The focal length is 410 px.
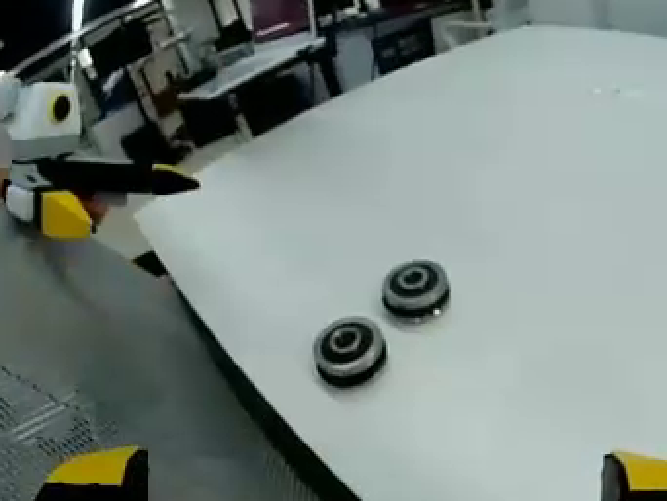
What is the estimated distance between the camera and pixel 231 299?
344 mm

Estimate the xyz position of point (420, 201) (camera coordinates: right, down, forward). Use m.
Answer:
(0.078, -0.044, 0.367)

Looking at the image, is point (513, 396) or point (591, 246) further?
point (591, 246)

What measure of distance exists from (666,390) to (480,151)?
1.032ft

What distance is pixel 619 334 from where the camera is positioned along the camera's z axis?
0.190 meters

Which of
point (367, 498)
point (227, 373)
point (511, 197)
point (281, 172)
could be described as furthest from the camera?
point (281, 172)

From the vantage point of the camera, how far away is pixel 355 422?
0.213 m

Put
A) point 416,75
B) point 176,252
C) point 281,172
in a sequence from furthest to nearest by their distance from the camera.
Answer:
point 416,75 → point 281,172 → point 176,252

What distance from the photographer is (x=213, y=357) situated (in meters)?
0.312

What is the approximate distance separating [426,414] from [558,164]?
0.907 feet

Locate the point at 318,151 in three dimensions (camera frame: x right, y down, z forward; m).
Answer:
(-0.021, -0.135, 0.552)

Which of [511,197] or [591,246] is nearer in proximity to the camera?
[591,246]

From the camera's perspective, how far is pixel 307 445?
8.29 inches

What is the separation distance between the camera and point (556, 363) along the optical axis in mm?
195

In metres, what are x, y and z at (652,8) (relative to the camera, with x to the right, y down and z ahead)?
(0.973, -0.774, 0.835)

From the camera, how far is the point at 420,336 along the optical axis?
0.808ft

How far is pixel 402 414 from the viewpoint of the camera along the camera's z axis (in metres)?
0.207

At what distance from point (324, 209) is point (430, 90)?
356 mm

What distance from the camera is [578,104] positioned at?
43.9cm

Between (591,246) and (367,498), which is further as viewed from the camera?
(591,246)

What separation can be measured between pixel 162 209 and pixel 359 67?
1.857m

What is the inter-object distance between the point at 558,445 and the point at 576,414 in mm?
20

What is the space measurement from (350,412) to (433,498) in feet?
0.233
